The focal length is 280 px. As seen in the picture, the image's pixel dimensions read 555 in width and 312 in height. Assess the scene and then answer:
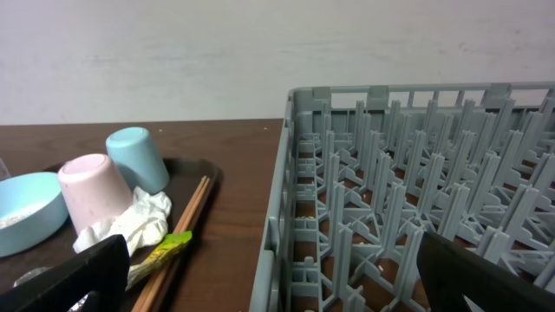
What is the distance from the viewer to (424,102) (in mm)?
475

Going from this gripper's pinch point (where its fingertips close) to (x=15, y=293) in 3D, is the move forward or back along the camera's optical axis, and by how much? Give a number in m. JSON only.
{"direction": "back", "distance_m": 0.036}

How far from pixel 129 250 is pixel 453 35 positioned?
61.8 cm

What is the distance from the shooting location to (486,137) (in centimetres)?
41.3

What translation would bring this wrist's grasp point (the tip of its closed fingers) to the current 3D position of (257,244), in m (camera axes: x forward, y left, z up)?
(0.219, 0.019, -0.065)

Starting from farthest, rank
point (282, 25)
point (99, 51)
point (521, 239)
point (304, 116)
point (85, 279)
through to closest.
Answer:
point (99, 51) > point (282, 25) > point (304, 116) > point (521, 239) > point (85, 279)

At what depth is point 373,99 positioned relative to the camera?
463 mm

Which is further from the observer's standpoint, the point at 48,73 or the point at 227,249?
the point at 48,73

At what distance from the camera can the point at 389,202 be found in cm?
25.7

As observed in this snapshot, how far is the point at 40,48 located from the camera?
578 millimetres

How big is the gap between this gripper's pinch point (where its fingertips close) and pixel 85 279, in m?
0.05

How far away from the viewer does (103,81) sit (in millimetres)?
605

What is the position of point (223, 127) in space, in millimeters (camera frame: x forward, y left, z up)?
(590, 108, 57)

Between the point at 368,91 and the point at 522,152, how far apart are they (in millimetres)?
230

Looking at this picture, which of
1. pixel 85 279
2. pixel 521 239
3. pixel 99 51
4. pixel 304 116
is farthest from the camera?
pixel 99 51

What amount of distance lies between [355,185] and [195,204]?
0.708ft

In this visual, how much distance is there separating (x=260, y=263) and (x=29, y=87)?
73.7 cm

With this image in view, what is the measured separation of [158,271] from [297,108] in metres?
0.32

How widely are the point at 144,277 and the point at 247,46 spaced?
1.432 feet

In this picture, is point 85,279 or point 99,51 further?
point 99,51

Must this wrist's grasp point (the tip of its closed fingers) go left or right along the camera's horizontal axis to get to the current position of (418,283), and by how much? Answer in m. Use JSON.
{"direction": "right", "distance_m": 0.045}

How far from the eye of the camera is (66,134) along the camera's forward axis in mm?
612

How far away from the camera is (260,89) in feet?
1.94

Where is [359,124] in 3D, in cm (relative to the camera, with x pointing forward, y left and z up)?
(46.2, -13.9, 5.0)

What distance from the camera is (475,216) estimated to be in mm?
317

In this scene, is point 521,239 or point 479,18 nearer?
point 521,239

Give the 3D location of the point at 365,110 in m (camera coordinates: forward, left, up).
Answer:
(0.470, -0.151, 0.074)
